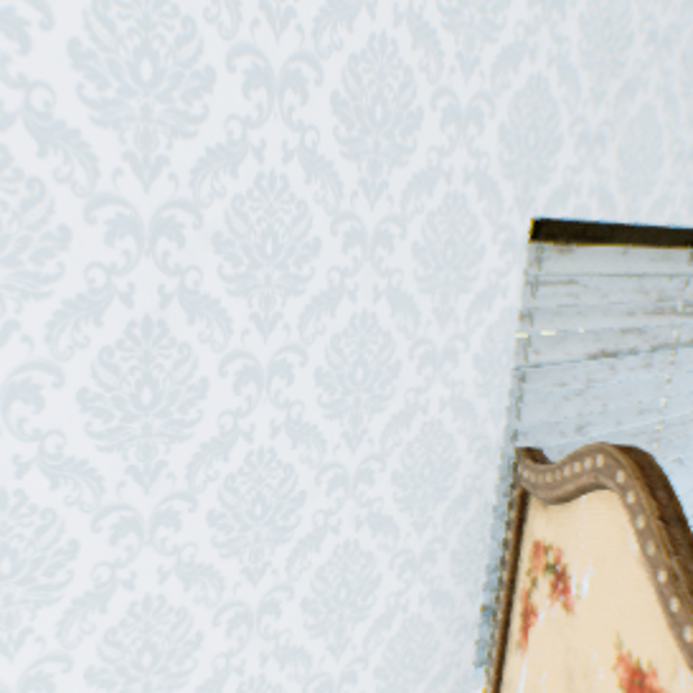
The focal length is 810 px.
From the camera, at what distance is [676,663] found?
1060mm

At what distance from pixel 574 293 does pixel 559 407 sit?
292 mm

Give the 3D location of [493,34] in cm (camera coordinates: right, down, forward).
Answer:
(27, -58, 168)

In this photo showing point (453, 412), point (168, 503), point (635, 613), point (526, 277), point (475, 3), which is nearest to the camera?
point (635, 613)

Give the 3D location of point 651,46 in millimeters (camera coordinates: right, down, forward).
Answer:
(706, -681, 2086)

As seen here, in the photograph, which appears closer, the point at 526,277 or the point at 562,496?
the point at 562,496

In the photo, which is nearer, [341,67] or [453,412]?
[341,67]

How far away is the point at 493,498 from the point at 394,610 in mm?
387

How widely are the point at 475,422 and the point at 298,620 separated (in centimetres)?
61

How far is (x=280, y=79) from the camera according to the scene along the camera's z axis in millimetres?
1347

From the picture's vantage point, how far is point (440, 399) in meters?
1.76

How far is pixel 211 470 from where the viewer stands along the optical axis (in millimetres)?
1357

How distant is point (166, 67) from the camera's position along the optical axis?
3.95ft

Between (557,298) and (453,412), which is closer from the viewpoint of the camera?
(453,412)

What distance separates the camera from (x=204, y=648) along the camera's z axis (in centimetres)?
140

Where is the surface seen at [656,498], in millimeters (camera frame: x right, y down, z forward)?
(437, 223, 1166)

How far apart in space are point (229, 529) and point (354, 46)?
84 cm

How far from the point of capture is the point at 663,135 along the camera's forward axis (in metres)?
2.20

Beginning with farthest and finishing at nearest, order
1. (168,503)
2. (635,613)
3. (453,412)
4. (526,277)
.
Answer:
(526,277) → (453,412) → (168,503) → (635,613)

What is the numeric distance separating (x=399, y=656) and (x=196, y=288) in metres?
1.03

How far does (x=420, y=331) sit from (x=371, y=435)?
23 centimetres

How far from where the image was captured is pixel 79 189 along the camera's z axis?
113 cm

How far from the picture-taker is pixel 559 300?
2.05m
